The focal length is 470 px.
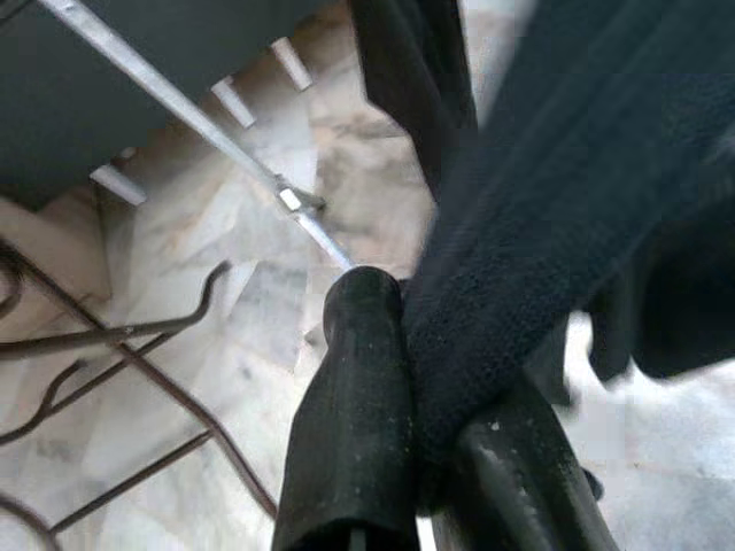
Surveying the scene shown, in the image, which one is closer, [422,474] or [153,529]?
[422,474]

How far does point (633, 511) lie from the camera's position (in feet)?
2.213

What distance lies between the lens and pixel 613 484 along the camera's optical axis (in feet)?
2.280

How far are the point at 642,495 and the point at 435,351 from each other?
2.594 ft

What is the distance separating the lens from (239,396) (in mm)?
976

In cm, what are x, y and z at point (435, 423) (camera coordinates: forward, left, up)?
(6.0, -0.8, -1.9)

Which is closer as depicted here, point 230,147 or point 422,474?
point 422,474

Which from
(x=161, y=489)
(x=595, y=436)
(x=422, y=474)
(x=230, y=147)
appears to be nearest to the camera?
(x=422, y=474)

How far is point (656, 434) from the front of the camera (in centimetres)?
70.1

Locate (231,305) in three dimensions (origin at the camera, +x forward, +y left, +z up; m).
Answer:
(1.090, 0.324, -0.078)

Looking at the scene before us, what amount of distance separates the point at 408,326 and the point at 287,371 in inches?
36.45

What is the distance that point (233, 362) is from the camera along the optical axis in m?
1.019

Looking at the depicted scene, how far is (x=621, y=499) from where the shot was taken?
2.245 ft

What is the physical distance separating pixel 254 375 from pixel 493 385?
3.221ft

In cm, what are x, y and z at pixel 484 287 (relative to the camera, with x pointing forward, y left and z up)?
(6.4, -1.5, -0.2)

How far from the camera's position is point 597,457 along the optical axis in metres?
0.714

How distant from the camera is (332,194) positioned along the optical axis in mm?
1125

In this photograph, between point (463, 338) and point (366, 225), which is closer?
point (463, 338)

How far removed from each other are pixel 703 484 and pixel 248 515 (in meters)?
0.737

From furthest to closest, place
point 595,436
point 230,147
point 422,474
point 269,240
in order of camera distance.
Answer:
point 269,240 > point 595,436 > point 230,147 > point 422,474

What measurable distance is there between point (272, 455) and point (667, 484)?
0.655 metres

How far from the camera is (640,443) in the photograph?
703 millimetres

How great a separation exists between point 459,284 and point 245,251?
3.709 feet
